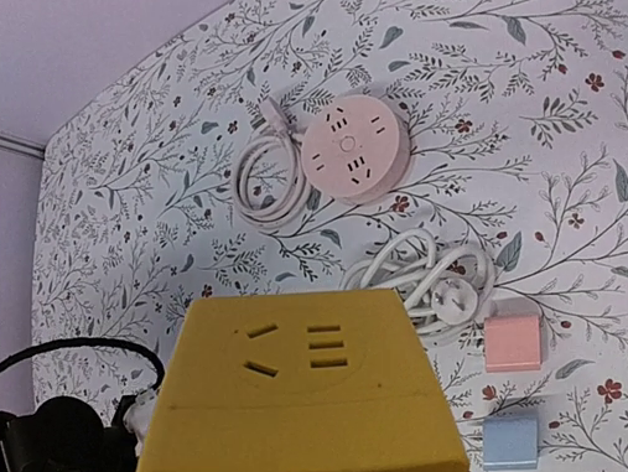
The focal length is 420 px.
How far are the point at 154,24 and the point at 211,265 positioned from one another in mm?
413

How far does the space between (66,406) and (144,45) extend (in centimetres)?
59.5

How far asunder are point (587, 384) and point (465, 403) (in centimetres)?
10.0

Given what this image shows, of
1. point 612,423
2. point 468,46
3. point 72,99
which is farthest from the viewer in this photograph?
point 72,99

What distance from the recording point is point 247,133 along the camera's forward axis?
487 mm

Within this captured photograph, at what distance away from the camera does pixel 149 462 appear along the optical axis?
0.062 metres

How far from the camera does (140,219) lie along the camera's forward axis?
0.573 m

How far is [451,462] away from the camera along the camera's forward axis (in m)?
0.062

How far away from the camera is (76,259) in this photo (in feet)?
2.188

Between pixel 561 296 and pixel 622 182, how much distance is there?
0.104 meters

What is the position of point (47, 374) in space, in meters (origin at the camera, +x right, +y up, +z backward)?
(-0.518, -0.265, -0.680)

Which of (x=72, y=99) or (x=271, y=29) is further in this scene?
(x=72, y=99)

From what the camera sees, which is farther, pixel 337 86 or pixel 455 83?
pixel 337 86

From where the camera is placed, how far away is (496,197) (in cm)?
32.6

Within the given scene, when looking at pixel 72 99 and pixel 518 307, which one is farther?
pixel 72 99

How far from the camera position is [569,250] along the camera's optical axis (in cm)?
28.7

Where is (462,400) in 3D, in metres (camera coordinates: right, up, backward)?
(0.121, -0.131, -0.309)

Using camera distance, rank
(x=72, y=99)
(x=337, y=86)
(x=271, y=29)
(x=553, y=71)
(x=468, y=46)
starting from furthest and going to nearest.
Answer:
(x=72, y=99), (x=271, y=29), (x=337, y=86), (x=468, y=46), (x=553, y=71)

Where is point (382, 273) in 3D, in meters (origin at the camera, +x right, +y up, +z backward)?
(0.059, -0.032, -0.361)

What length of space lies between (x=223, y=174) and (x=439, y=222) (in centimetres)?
26.6

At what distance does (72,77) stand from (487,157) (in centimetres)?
72.2

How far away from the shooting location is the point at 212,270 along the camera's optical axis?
476mm

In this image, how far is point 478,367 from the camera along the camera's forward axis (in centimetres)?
30.8
